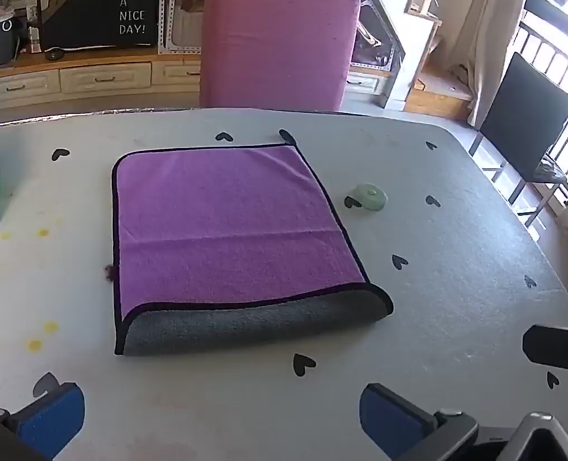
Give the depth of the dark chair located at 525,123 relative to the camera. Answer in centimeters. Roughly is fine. The dark chair located at 525,123 sits about 161 centimeters away.
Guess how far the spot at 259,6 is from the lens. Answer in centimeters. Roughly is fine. I'd say 170 centimeters.
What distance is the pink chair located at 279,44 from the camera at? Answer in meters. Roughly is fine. Depth: 1.86 meters.
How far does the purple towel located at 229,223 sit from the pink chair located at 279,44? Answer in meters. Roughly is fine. It comes to 1.61 meters.
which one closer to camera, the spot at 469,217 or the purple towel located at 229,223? The purple towel located at 229,223 is closer.
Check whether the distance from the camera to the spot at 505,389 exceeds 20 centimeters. Yes
